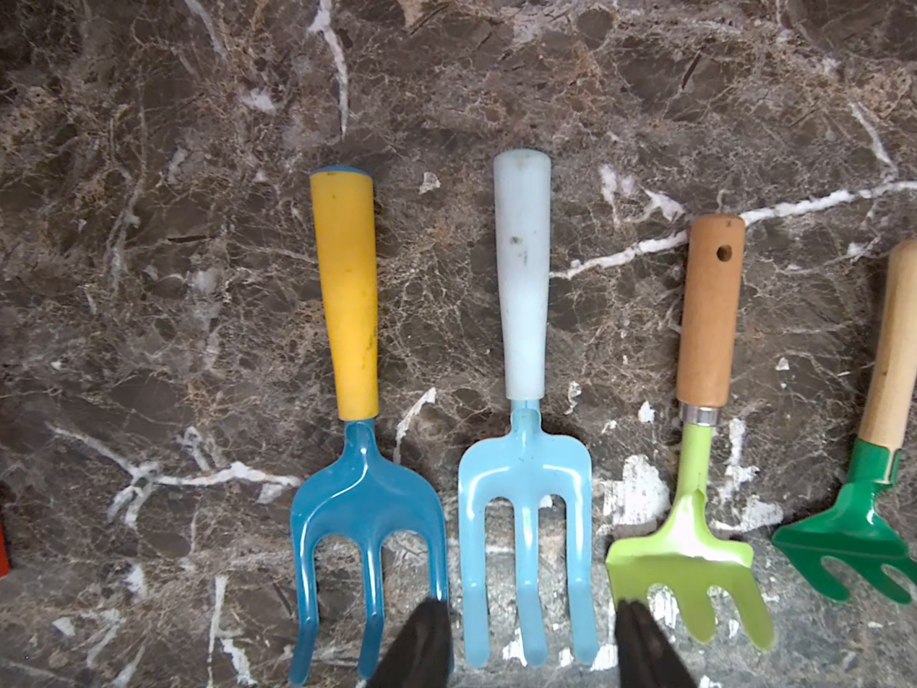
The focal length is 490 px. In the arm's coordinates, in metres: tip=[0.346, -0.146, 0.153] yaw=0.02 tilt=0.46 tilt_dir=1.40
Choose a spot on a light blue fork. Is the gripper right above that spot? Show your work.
Light blue fork: pixel (524, 467)
Where the gripper would land: (504, 463)
Offset right in the image ~ 0.009 m
Offset up in the image ~ -0.002 m
Image right, in the arm's axes = (cos(yaw), sin(yaw)) = (cos(0.02), sin(0.02)) = (1.000, 0.020)
Image up, in the arm's axes = (-sin(yaw), cos(yaw)) = (-0.020, 1.000)
Move = offset right * image right + offset up * image up = 0.009 * (1.000, 0.020) + (-0.002) * (-0.020, 1.000) = (0.009, -0.002) m
Goal = tip + move = (0.346, -0.146) + (0.009, -0.002) = (0.355, -0.148) m
Distance to move = sqrt(0.009**2 + (-0.002)**2) = 0.009 m
Lined up (within 0.02 m)? 0.009 < 0.02, so yes
